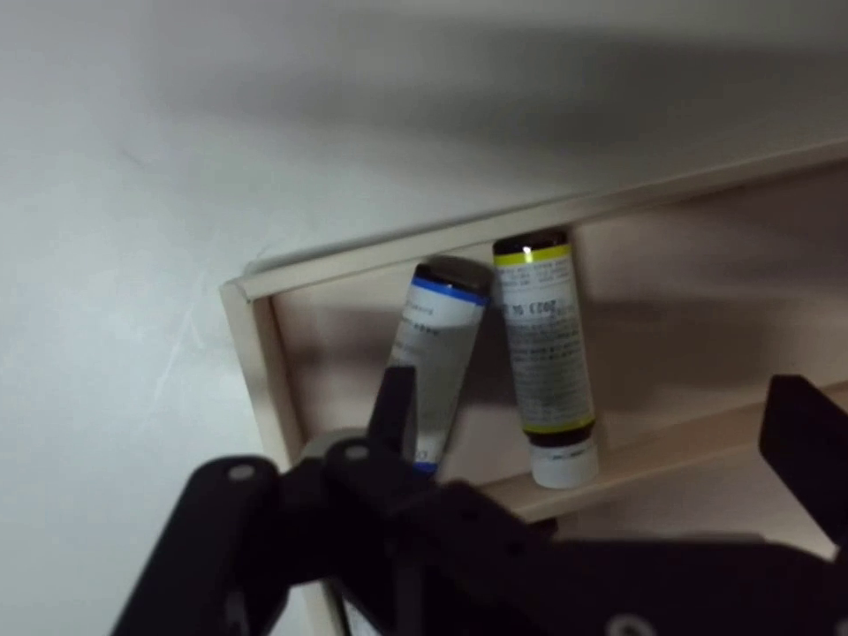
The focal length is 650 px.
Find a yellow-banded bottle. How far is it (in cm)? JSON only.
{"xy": [547, 344], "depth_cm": 19.2}
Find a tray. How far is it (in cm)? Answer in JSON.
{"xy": [399, 251], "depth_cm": 19.3}
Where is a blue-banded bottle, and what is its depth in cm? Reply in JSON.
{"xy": [443, 344], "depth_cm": 18.8}
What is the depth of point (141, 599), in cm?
8.1
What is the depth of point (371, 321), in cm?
20.5
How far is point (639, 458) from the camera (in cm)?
21.1
